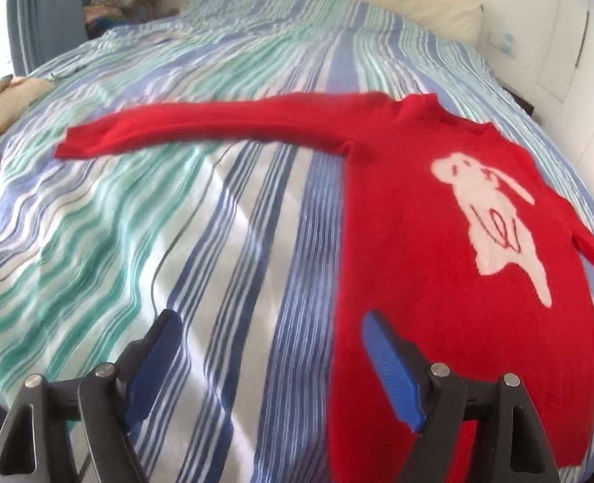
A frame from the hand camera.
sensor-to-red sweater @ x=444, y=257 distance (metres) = 0.184
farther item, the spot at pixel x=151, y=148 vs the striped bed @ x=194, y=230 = spot at pixel x=151, y=148
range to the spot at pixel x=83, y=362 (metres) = 0.097
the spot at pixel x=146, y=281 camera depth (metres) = 0.139
